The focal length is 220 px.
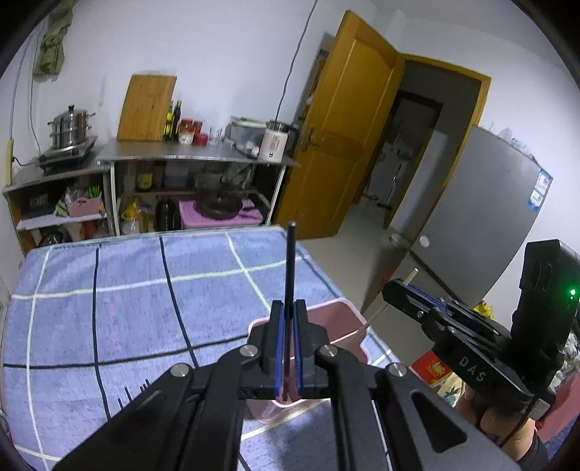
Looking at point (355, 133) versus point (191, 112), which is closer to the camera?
point (191, 112)

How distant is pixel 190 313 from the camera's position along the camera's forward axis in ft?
1.155

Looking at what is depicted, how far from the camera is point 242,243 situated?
0.556m

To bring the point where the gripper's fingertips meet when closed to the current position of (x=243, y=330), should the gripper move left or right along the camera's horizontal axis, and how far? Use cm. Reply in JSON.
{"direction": "left", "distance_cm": 7.5}

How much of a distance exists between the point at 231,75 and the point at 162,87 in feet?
1.538

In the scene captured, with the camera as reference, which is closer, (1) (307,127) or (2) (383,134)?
(1) (307,127)

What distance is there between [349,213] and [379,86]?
6.070 ft

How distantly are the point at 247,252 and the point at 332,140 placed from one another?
1.308 m

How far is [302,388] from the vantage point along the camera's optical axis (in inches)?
2.57

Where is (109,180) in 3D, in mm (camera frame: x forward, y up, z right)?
(797, 335, -867)

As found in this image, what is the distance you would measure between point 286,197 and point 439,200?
1042 mm

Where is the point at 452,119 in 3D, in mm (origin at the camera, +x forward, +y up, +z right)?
(1813, 1585, 2038)

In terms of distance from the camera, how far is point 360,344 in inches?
10.85

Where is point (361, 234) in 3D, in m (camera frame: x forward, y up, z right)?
(2.552, 0.169, 0.898)

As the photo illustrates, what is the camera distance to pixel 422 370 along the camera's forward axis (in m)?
1.046

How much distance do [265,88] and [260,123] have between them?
0.339 m

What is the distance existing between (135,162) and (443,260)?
180.1 cm

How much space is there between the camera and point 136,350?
261 millimetres

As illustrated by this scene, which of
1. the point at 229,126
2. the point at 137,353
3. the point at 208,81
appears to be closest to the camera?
the point at 137,353

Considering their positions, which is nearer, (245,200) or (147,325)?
(147,325)

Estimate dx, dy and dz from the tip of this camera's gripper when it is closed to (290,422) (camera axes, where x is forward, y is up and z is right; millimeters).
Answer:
(120, -217, 7)

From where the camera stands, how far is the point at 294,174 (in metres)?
1.503

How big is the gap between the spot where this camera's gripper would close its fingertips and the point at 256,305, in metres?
0.302

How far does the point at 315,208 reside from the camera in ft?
6.121

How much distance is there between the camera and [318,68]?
131.1 cm

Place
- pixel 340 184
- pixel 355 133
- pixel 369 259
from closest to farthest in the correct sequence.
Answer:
pixel 355 133 < pixel 340 184 < pixel 369 259

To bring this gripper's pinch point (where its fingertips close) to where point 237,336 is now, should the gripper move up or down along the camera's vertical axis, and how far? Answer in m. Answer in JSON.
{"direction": "down", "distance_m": 0.113}
